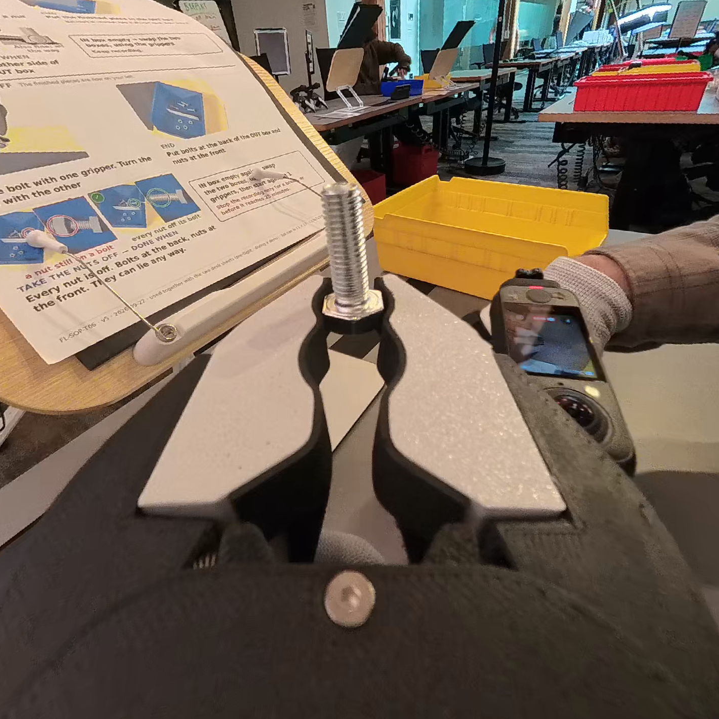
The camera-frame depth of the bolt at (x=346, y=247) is 9.8 cm.
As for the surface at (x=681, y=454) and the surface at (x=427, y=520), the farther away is the surface at (x=681, y=454).
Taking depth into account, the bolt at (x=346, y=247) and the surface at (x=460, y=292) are 51.6 cm apart.
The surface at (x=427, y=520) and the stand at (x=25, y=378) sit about 22.4 cm from each other.
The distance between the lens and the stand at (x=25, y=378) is 20.4 cm.
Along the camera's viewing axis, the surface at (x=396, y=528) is 32.4 cm out.
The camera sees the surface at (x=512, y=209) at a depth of 65.3 cm.
